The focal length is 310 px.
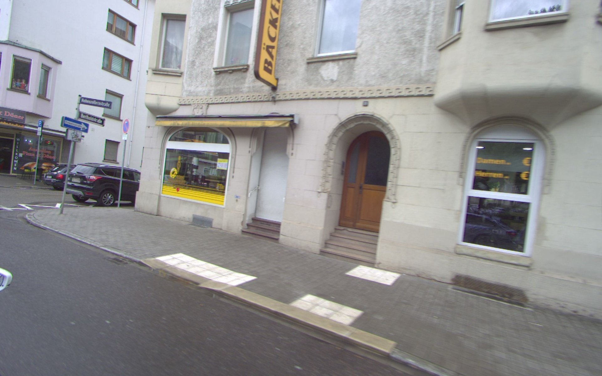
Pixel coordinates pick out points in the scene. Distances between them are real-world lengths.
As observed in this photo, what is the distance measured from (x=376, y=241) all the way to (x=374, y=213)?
732mm

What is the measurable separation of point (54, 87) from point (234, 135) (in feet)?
59.9

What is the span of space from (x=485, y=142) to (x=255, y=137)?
18.2 feet

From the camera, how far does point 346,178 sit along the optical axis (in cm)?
820

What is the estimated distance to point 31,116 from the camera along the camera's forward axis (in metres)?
19.3

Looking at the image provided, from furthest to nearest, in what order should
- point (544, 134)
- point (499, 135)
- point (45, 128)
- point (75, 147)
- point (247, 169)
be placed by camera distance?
point (75, 147)
point (45, 128)
point (247, 169)
point (499, 135)
point (544, 134)

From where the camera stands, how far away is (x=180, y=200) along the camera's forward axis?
1005 centimetres

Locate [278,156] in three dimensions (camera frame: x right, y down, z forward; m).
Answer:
(-0.68, -1.11, 8.90)

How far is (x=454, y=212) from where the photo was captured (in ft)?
20.0

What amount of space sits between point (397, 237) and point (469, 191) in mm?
1660

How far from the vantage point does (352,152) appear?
26.7 feet

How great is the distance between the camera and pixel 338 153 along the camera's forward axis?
7629 mm

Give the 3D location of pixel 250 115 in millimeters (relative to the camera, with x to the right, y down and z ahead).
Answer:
(-1466, -2201, 8709)

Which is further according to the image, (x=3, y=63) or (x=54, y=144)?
(x=54, y=144)

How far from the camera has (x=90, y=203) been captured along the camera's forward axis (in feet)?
44.2

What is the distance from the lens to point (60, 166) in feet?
60.0

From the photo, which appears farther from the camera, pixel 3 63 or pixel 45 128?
pixel 45 128

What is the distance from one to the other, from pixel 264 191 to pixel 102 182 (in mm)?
7798

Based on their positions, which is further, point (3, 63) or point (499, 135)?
point (3, 63)

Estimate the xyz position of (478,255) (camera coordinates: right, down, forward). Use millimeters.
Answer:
(3315, 1067, 5822)

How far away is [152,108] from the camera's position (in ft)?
34.2

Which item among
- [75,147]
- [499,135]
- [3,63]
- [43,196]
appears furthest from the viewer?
[75,147]

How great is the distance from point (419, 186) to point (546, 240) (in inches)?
90.6
